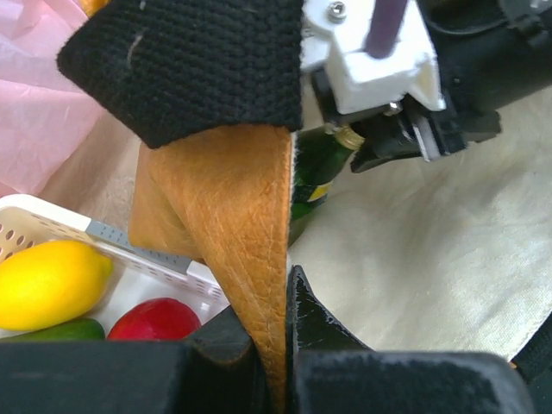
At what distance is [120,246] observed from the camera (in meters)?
0.296

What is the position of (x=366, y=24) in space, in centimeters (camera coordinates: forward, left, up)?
(9.9, -2.5, 5.0)

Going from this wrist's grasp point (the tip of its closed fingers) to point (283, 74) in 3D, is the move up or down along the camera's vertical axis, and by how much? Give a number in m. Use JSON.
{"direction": "up", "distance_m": 0.048}

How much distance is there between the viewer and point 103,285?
1.022 feet

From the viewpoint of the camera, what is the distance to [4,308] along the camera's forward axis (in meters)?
0.281

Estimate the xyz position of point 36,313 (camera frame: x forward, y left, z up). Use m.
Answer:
(0.286, 0.176, -0.079)

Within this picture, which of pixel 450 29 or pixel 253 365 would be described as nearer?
pixel 253 365

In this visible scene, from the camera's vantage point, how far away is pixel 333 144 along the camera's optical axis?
0.815 ft

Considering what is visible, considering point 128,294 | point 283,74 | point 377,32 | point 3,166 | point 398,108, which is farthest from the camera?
point 128,294

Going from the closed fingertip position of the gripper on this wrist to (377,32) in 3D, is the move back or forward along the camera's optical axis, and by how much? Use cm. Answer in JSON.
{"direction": "back", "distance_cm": 5.3}

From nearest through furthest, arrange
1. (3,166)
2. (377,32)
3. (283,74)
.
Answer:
(283,74) → (377,32) → (3,166)

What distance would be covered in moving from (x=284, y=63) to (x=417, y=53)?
2.13 inches

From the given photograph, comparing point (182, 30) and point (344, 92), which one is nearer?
point (182, 30)

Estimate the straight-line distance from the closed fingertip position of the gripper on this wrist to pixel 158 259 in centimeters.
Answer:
16.9

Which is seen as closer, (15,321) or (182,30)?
(182,30)

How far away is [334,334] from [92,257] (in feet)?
0.914

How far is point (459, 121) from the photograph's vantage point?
0.480 feet

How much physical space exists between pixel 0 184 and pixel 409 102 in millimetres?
270

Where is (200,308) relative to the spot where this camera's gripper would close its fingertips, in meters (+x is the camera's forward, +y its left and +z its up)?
(0.199, 0.073, -0.068)

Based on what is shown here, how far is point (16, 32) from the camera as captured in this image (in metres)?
0.264

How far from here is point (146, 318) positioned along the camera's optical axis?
0.940 feet

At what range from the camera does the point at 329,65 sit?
0.339 feet

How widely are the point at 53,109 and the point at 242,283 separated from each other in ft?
0.855

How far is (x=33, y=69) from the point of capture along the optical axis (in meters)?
0.267

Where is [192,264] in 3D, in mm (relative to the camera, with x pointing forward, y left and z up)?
(290, 63, -44)

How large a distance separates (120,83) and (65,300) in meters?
0.270
